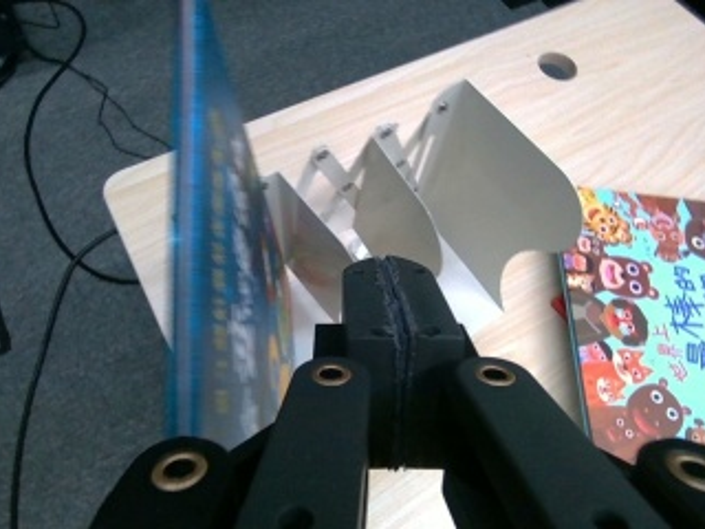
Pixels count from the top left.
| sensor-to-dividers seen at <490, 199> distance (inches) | 15.2 |
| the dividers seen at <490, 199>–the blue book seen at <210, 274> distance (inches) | 11.9 |
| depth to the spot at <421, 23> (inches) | 62.8 |
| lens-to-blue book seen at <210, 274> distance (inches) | 5.0 |
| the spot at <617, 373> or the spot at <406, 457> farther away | spot at <617, 373> |
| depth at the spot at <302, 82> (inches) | 56.4 |
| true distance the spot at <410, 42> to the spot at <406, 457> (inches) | 65.2 |
